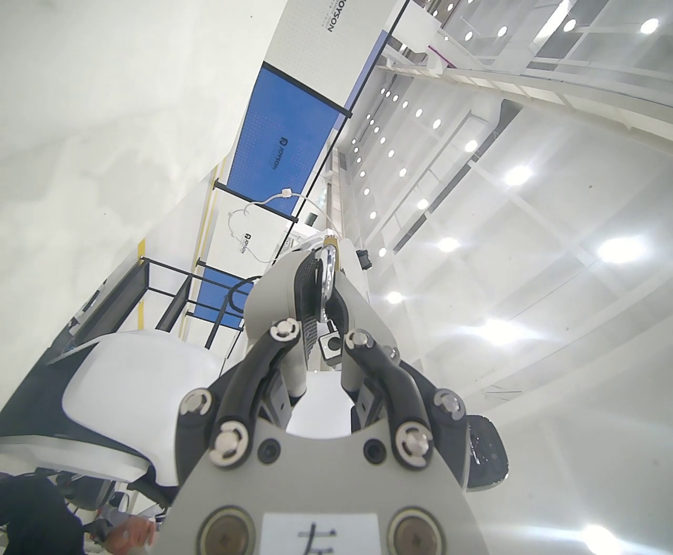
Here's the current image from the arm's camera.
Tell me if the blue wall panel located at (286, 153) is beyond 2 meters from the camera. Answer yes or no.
yes

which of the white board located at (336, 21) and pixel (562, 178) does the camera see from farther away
pixel (562, 178)

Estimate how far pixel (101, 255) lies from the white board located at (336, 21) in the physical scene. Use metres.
~2.92 meters

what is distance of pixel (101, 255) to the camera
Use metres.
~0.23 meters

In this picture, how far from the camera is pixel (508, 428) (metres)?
~5.04 meters

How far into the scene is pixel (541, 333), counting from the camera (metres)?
~4.87 meters

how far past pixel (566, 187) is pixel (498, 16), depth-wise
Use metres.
~1.16 meters

